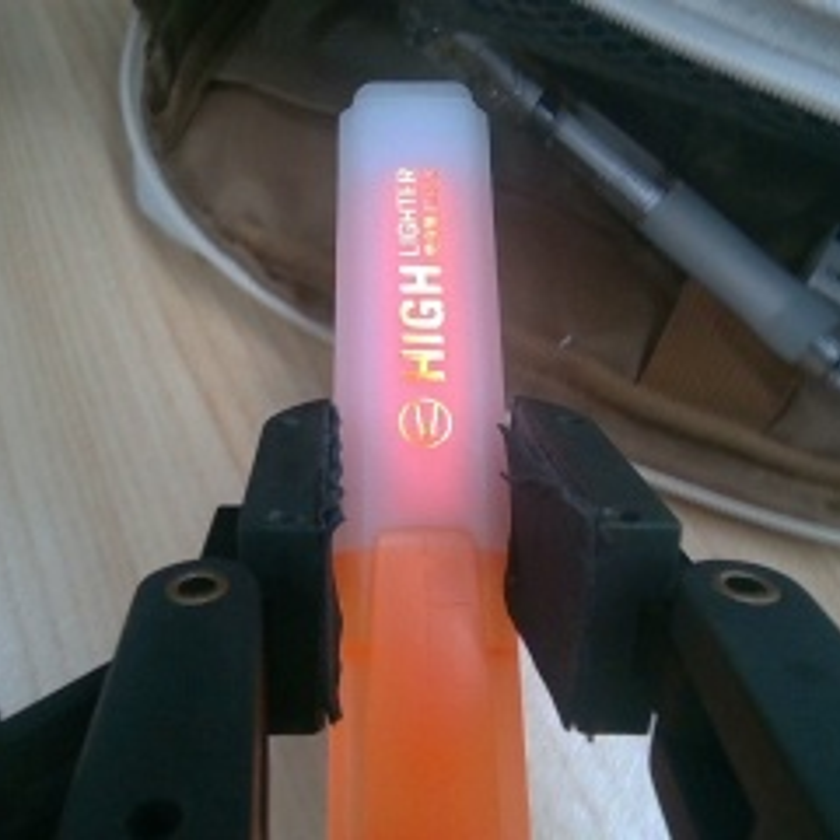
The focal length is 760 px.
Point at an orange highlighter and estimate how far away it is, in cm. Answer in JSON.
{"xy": [425, 736], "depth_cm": 7.4}
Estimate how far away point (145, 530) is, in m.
0.148
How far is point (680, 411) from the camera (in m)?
0.148
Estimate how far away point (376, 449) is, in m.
0.088
